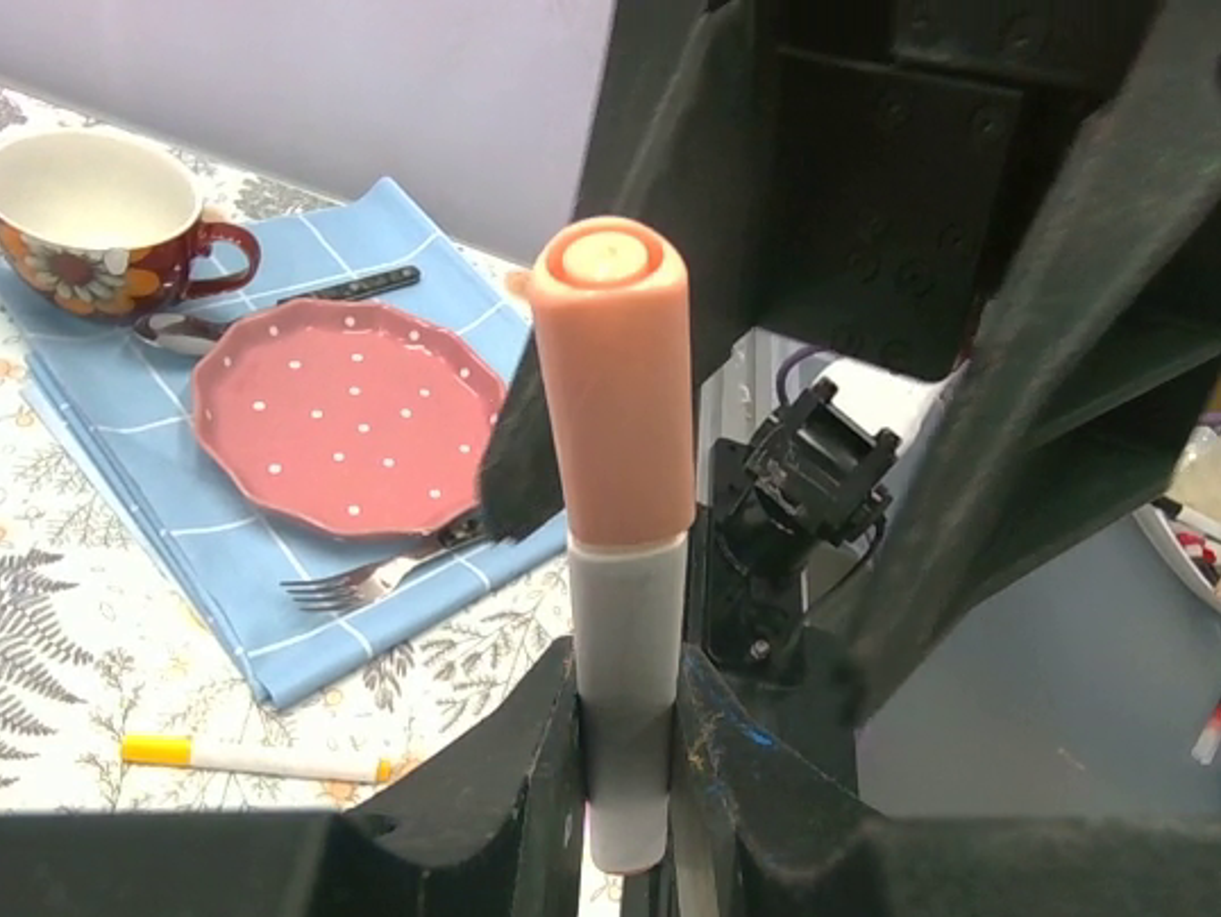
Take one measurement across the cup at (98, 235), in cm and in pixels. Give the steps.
Actual size ≈ 11.4 cm
Opposite edges: (40, 291), (177, 162)
Size in pixels = √((177 − 40)² + (291 − 162)²) = 188 px
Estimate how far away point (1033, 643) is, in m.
0.68
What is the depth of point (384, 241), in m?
0.68
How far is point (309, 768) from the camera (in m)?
0.44
